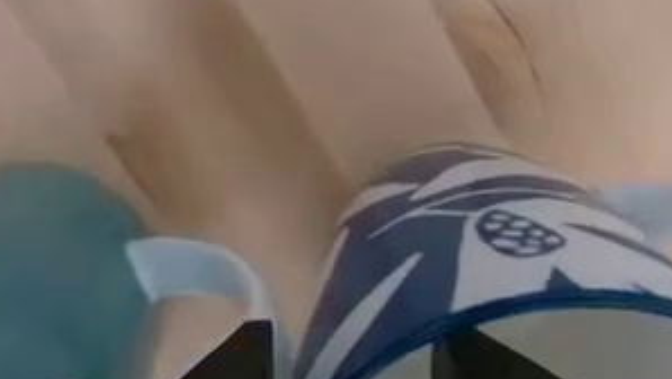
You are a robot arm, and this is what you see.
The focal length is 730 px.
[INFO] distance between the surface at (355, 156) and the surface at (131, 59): 0.06 metres
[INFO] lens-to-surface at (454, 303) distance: 0.09 metres
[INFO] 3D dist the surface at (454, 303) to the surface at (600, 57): 0.12 metres
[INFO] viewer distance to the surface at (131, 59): 0.19 metres
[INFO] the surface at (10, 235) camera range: 0.15 metres
